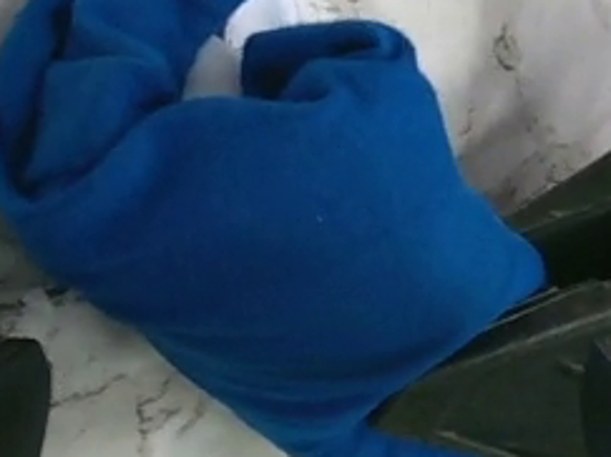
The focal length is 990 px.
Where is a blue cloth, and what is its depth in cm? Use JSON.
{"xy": [292, 239], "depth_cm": 13.5}
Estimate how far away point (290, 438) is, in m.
0.173
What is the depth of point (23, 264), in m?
0.149
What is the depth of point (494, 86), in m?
0.239
